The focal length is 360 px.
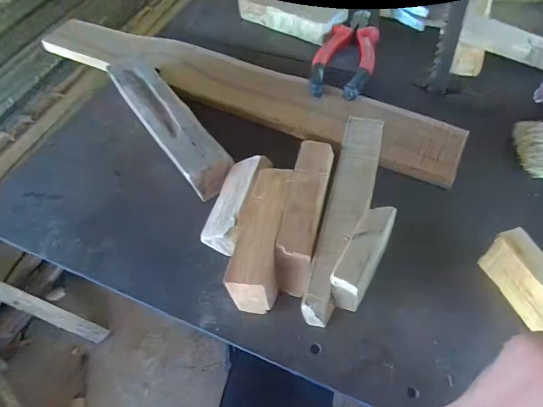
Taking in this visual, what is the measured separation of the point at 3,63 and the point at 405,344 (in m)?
1.40

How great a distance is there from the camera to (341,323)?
26.3cm

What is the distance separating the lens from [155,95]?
0.37 m

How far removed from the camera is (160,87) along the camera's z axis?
14.63 inches

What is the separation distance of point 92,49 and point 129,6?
115.4 cm

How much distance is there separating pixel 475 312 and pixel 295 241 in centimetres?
14.7

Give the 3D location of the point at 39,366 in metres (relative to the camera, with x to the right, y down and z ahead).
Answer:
(-0.612, 0.433, 0.998)

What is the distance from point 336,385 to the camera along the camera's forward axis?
0.803 feet

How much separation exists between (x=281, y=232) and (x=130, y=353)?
3.109 feet

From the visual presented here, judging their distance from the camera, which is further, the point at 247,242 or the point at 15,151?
the point at 15,151

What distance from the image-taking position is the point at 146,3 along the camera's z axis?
4.579ft

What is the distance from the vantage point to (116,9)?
1.40 metres

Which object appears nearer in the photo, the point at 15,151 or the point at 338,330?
the point at 338,330

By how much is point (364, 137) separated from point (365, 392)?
0.19 metres

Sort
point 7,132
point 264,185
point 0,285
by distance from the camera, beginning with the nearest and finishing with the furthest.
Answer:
point 264,185, point 0,285, point 7,132

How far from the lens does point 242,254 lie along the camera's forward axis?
0.24 meters

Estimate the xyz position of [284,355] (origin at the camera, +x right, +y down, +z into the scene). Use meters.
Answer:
(0.010, 0.110, 0.259)

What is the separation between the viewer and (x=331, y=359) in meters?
0.25

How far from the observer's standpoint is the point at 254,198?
0.855 feet

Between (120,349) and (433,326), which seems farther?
(120,349)

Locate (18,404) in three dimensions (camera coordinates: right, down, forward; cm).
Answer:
(-60.3, 48.4, 90.5)

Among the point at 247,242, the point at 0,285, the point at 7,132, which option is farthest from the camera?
the point at 7,132

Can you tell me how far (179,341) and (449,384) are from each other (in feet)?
3.03
